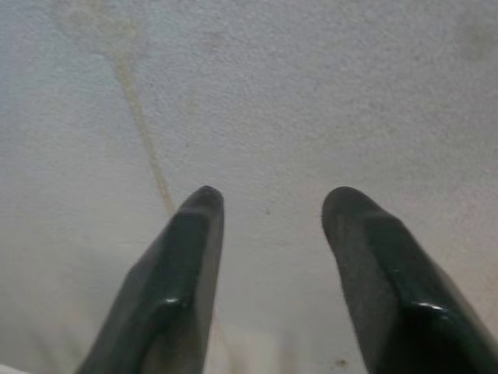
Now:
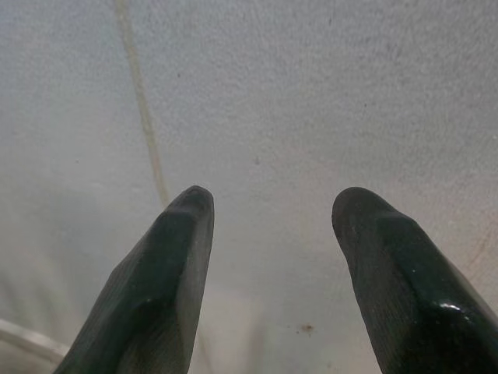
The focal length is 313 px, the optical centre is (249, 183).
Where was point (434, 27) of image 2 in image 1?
[410, 83]
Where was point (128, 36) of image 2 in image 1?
[138, 116]
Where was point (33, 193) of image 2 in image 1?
[65, 256]
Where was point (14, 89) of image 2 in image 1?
[43, 169]
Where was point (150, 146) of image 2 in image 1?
[168, 207]
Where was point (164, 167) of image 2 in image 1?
hidden
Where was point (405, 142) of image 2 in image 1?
[404, 182]
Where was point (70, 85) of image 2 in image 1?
[91, 161]
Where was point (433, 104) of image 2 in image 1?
[423, 146]
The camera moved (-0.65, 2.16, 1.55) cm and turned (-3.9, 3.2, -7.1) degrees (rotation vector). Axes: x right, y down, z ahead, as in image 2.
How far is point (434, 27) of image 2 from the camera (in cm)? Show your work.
Same point in image 1: (410, 83)
Lens distortion: small
Corrected for the turn = (410, 83) rotated by (3.9, -3.2, 7.1) degrees = (404, 82)
Shift in y = 82 - 27 = 55 px
Pixels from centre = 82 - 183 = -101 px
Depth = (focal length * move down - pixels from centre * move ahead) / shift = (313 * 2.16 - (-101) * 1.55) / 55 = (676.08 - (-156.55)) / 55 = 832.63 / 55 = 15.1 cm
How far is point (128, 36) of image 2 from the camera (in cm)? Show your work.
Same point in image 1: (138, 116)
Lens distortion: small
Corrected for the turn = (138, 116) rotated by (3.9, -3.2, 7.1) degrees = (127, 77)
Shift in y = 77 - 36 = 41 px
Pixels from centre = 77 - 183 = -106 px
Depth = (focal length * move down - pixels from centre * move ahead) / shift = (313 * 2.16 - (-106) * 1.55) / 41 = (676.08 - (-164.3)) / 41 = 840.38 / 41 = 20.5 cm
